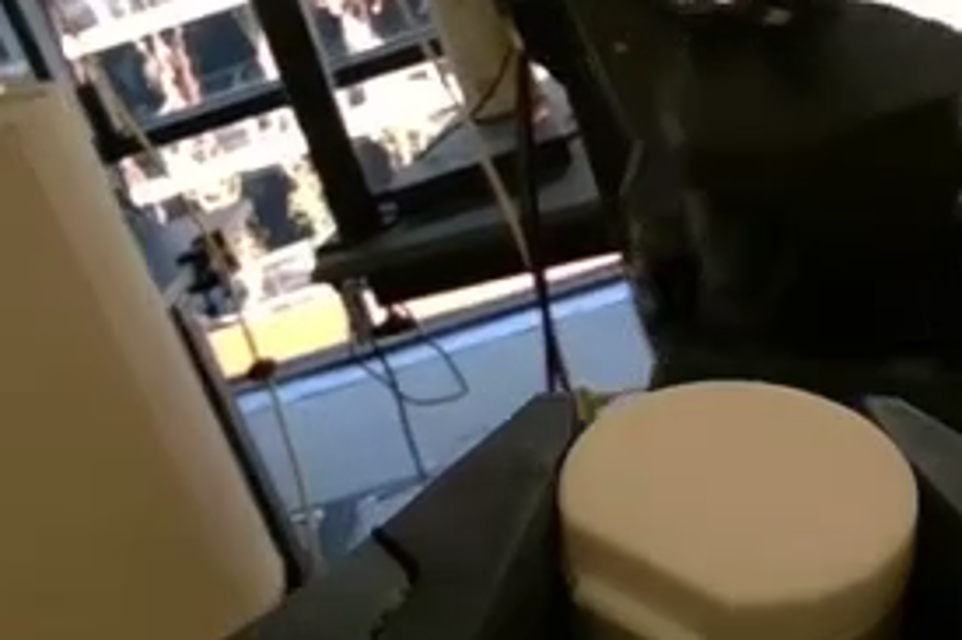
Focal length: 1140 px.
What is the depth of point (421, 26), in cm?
304.0
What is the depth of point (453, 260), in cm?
104.6
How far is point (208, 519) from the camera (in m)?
0.469
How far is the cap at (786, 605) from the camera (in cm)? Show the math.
Actual size ≈ 2.3 cm
Endpoints: (575, 605), (900, 605)
Size in the image = 900 - 575 = 325 px
Distance from the camera = focal length · actual size / size in the image = 1140 · 2.3 / 325 = 8.1 cm
